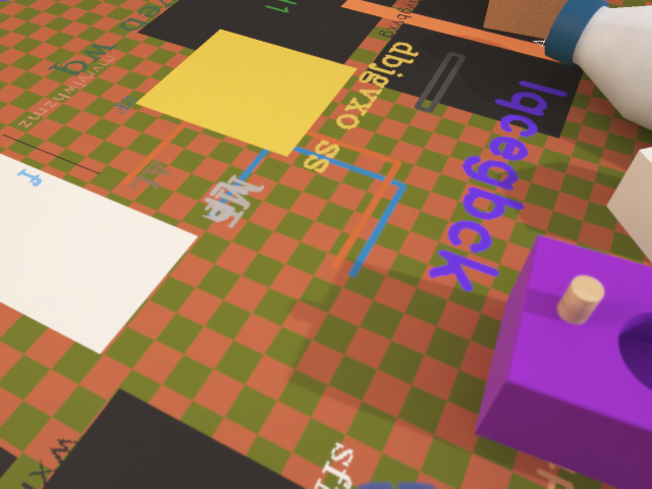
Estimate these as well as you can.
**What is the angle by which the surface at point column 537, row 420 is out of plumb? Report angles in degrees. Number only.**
0

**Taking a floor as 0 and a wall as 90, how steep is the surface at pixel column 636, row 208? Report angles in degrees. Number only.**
90

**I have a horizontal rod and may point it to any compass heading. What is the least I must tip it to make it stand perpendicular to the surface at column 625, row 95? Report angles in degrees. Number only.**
11

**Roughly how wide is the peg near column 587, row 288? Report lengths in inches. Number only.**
0.3

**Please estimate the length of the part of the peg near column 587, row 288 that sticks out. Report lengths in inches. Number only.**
0.4

